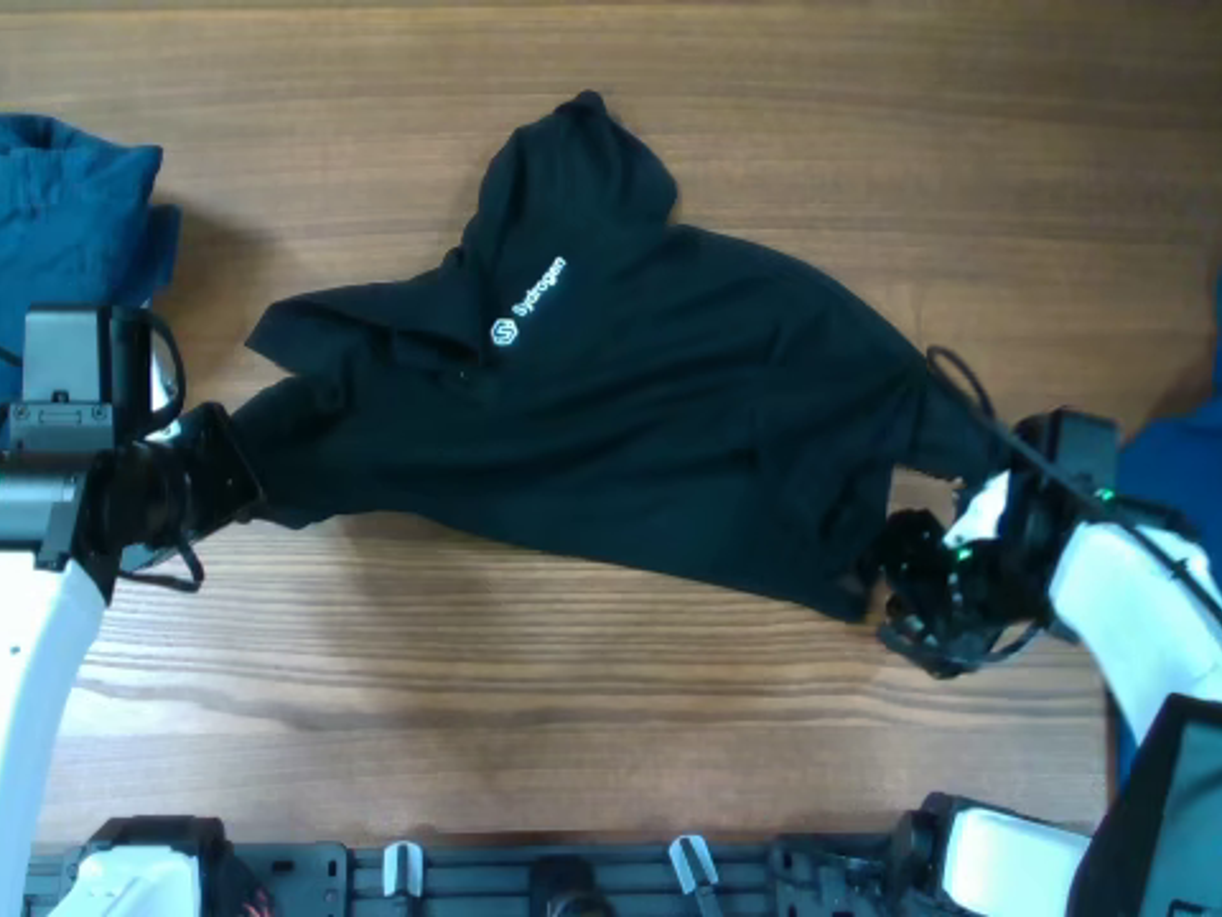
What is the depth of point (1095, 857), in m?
0.480
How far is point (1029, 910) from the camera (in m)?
0.575
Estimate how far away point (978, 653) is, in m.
0.798
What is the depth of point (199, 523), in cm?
68.2
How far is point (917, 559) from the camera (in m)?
0.794
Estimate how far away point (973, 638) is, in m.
0.799
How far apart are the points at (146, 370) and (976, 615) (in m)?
0.533
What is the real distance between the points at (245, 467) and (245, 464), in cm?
0.1
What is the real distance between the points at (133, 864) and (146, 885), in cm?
2.7
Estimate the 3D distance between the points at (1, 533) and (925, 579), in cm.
57.7
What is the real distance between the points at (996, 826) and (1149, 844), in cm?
21.0
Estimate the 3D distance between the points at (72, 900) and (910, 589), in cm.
54.7
